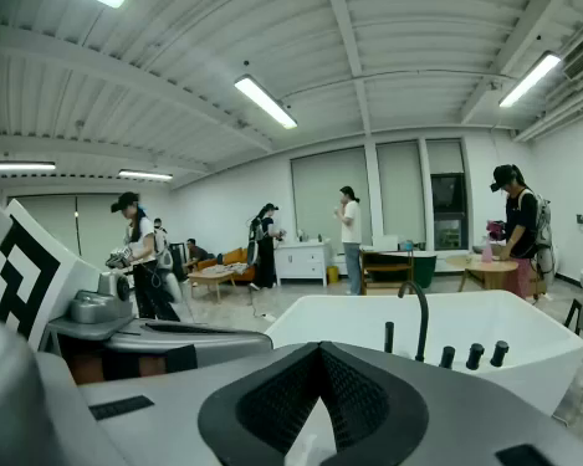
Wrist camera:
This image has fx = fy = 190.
depth separation the spout at (424, 315) to the spot at (453, 211)	2.2m
the spot at (383, 105) depth value	2.4m
the spot at (255, 317) distance from lens	2.2m
the spot at (213, 128) depth estimate	2.9m
the spot at (200, 274) distance from viewpoint	3.2m
which nearer the spot at (384, 146) vs the spot at (194, 159)	the spot at (384, 146)
3D dist the spout at (424, 315) to the spot at (213, 128)	3.6m
